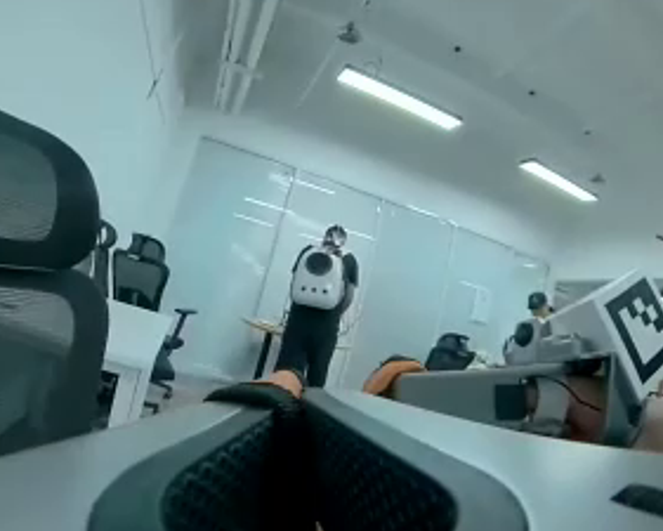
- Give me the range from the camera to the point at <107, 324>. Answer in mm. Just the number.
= 446
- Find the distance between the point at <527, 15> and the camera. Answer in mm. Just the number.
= 2556
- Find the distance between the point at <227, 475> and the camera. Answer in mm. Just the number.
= 75
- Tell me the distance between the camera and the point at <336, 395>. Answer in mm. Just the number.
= 107
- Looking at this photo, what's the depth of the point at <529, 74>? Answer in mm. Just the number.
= 3298
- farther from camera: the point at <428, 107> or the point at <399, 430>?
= point at <428, 107>
